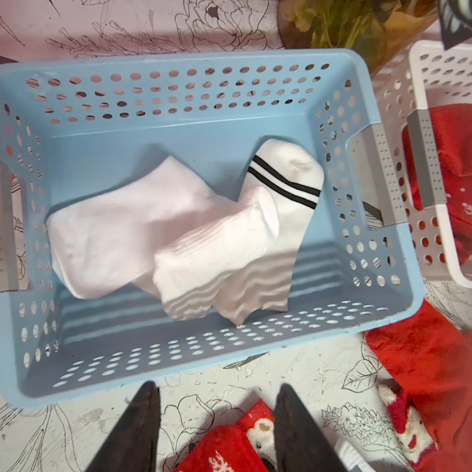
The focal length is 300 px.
you need to point at the blue basket at pixel (81,125) - up or down in your camera picture? -> up
you need to point at the white basket at pixel (470,73) - up or down in your camera picture? -> up
Relative to the gripper, how far over to the left or right is the blue basket at pixel (81,125)? Use centimetres. Round it. -> 13 centimetres to the left
What distance along the pointing axis separates the jaws from the blue basket at pixel (81,125)? Use centimetres. Round it. -> 23 centimetres
What's the approach-axis offset to the white basket at pixel (470,73) from the fingertips? Use centimetres. Round it. -> 29 centimetres
What left-right shift would put the TCP in line with the white basket at pixel (470,73)? Use centimetres. Round it. -> 27 centimetres to the right
